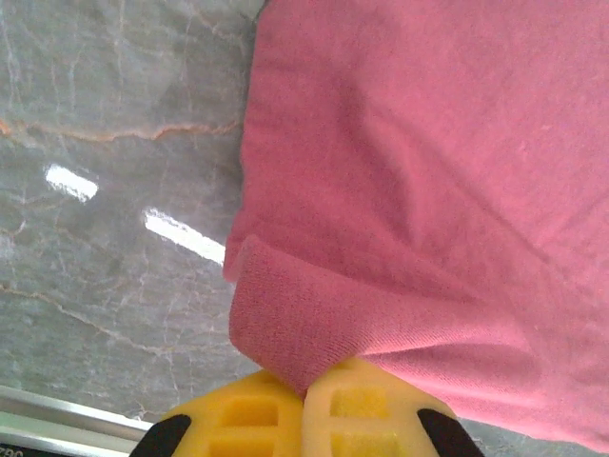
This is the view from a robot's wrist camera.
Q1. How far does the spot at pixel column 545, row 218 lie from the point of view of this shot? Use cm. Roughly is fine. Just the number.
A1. 21

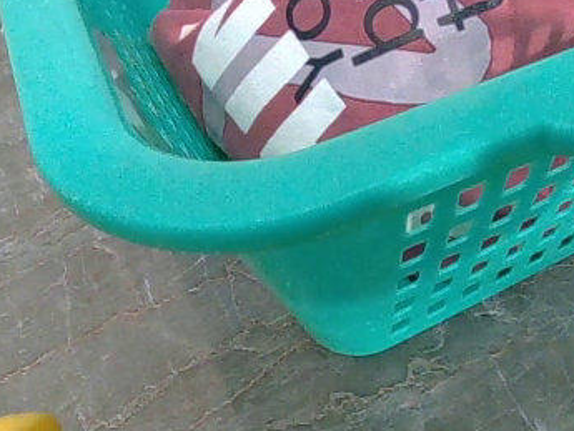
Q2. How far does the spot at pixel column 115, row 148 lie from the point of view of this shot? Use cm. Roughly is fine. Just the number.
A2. 9

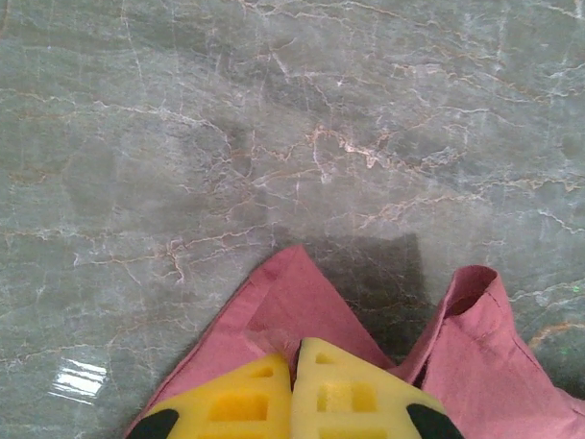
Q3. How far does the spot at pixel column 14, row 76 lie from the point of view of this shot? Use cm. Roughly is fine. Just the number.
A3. 16

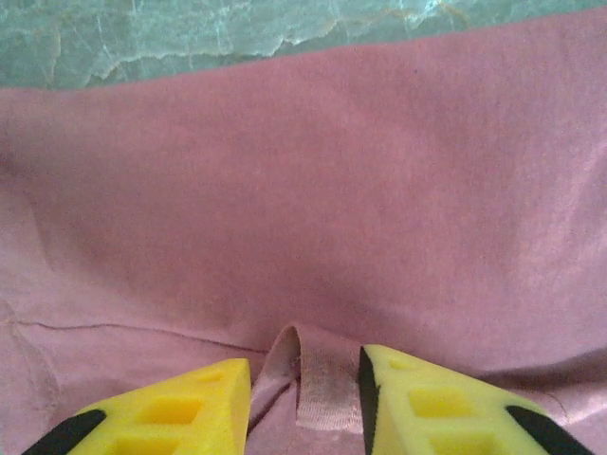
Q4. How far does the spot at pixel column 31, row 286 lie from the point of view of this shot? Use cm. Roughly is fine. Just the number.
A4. 13

